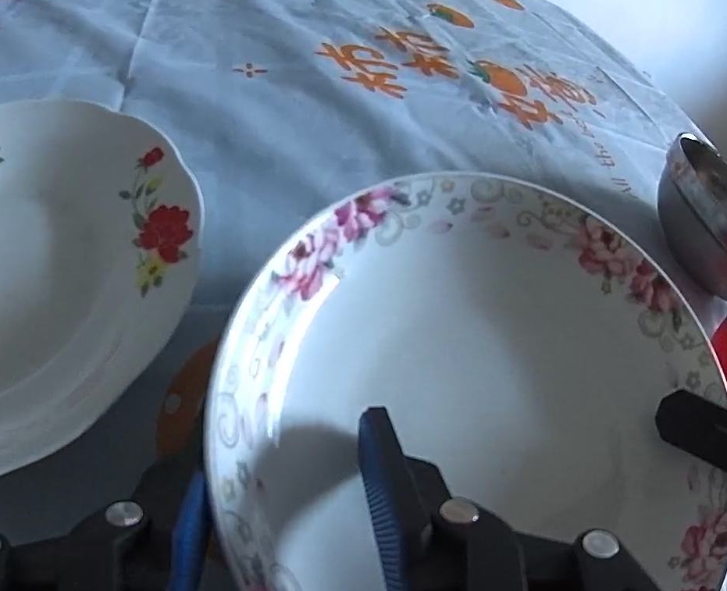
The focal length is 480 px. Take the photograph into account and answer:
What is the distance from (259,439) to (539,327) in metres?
0.109

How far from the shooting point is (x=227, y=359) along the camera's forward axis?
4.12 inches

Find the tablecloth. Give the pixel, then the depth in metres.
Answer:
(290, 26), 0.326 metres

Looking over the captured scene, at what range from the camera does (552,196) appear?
168mm

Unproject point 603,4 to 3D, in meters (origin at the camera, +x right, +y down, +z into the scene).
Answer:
(1.188, -1.346, 1.740)

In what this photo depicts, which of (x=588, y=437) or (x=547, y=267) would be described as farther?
(x=547, y=267)

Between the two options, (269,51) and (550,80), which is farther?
(550,80)

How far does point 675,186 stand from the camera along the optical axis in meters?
0.250

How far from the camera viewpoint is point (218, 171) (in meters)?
0.208

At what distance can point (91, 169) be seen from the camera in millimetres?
169

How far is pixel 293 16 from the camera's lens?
34.6 centimetres

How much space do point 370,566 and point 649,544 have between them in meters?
0.098

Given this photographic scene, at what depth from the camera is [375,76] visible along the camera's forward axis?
30.1cm

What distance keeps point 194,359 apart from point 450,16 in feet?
1.544

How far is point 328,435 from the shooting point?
0.128m

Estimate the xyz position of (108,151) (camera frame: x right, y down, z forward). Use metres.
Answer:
(-0.103, -0.060, 0.169)

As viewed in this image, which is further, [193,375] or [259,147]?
[259,147]

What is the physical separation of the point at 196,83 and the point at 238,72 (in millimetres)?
31
